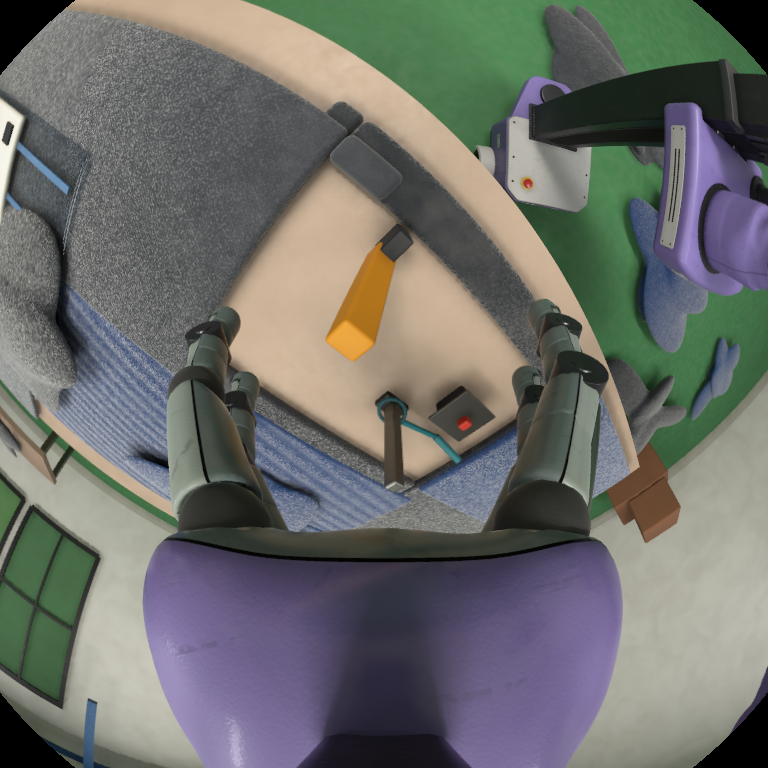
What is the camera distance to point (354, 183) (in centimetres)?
35.0

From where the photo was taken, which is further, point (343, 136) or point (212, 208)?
point (212, 208)

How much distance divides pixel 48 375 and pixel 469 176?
0.994m

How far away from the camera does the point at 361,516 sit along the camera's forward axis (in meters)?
0.826

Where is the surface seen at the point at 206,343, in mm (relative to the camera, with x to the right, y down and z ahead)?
(-62, -14, 91)

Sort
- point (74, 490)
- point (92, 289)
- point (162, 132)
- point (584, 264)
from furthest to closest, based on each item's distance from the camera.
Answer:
point (74, 490)
point (584, 264)
point (92, 289)
point (162, 132)

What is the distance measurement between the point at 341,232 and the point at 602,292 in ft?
4.739

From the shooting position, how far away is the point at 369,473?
0.696 metres

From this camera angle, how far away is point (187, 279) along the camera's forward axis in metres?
0.392

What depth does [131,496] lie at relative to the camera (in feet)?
8.637

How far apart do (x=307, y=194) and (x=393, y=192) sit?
0.411 feet

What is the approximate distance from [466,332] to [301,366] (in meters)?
0.305

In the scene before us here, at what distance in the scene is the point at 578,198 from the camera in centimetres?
73.8

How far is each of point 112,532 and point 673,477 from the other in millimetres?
6919

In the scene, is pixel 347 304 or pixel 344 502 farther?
pixel 344 502

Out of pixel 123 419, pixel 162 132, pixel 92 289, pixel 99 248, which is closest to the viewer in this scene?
pixel 162 132

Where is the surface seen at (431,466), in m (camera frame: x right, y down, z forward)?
(0.119, 0.207, 0.721)

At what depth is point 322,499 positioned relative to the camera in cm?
76.8

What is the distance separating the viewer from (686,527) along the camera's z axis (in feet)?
5.818

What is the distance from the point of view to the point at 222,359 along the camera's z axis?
93 millimetres

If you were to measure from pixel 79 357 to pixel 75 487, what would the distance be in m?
3.830

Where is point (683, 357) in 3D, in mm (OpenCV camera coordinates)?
(2219, -196, 1392)

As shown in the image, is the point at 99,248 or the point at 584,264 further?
the point at 584,264
